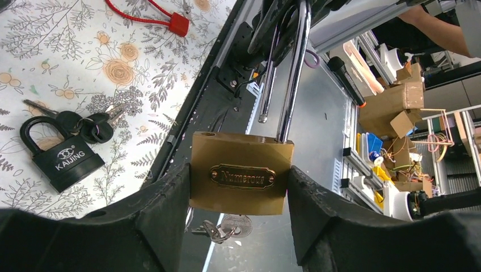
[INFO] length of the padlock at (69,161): 0.089 meters
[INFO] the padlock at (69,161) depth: 0.276 meters
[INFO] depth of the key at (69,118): 0.303 meters
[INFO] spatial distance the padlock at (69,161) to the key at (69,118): 0.061 meters
